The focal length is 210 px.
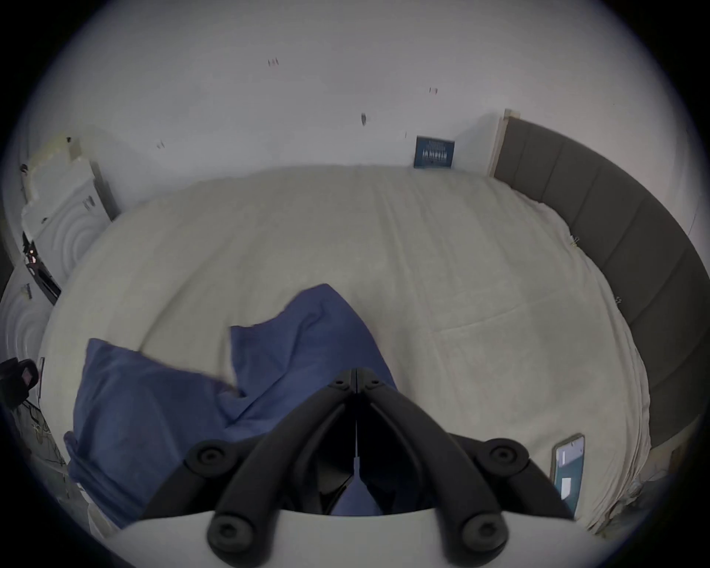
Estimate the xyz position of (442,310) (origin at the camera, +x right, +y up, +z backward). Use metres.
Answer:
(0.118, -0.035, -0.265)

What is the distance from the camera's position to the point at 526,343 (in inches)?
8.76

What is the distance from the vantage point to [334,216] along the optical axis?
1.388ft

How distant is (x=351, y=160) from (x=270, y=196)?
0.438 metres

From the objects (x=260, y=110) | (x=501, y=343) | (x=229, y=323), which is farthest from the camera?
(x=260, y=110)

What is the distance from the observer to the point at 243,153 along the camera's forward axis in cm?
70.0

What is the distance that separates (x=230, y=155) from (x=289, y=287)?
32.45 inches

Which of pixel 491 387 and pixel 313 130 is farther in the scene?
pixel 313 130

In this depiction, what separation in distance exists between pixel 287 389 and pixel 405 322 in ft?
0.527

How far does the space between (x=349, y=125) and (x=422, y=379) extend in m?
0.866

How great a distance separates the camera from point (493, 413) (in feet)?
0.570

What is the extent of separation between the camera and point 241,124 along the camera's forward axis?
2.005 ft

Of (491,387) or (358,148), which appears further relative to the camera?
(358,148)

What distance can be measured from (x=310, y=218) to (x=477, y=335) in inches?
14.71

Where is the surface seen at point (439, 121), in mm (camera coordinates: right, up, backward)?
(347, 668, -646)

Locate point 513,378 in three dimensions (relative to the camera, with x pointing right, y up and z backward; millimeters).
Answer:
(198, -117, -196)

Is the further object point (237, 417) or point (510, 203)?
point (510, 203)

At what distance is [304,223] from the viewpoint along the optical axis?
40.6 cm

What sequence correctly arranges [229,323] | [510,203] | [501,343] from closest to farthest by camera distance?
[501,343], [229,323], [510,203]

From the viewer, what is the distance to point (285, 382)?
0.680ft

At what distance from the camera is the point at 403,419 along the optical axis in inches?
2.47

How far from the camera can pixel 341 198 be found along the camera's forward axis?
0.484 metres

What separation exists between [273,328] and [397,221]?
0.308m
